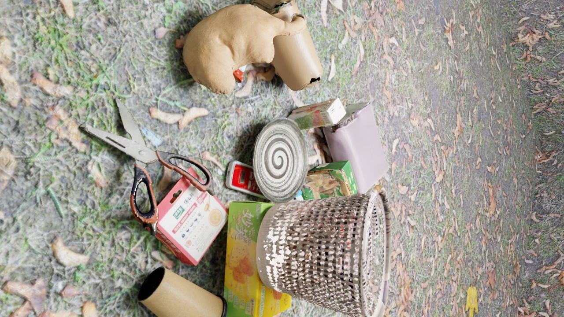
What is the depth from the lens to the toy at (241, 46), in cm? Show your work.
Opposite edges: (205, 86), (300, 16)
Physical size across the line of sight ≈ 20.9 cm
Size in pixels = √((300 − 205)² + (86 − 16)²) = 118 px
Focal length ≈ 400 px
Depth = focal length × physical size / size in pixels = 400 × 20.9 / 118 = 70.8 cm
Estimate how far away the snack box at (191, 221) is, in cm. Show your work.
Opposite edges: (216, 196), (174, 256)
Physical size across the line of sight ≈ 12.3 cm
Size in pixels = √((216 − 174)² + (256 − 196)²) = 73 px
Depth = focal length × physical size / size in pixels = 400 × 12.3 / 73 = 67.4 cm
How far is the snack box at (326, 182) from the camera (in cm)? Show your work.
Opposite edges: (301, 189), (356, 184)
Physical size across the line of sight ≈ 12.9 cm
Size in pixels = √((356 − 301)² + (189 − 184)²) = 55 px
Depth = focal length × physical size / size in pixels = 400 × 12.9 / 55 = 93.8 cm
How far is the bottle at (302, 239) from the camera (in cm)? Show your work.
Opposite edges: (304, 200), (294, 291)
Physical size across the line of sight ≈ 20.3 cm
Size in pixels = √((304 − 294)² + (291 − 200)²) = 92 px
Depth = focal length × physical size / size in pixels = 400 × 20.3 / 92 = 88.3 cm
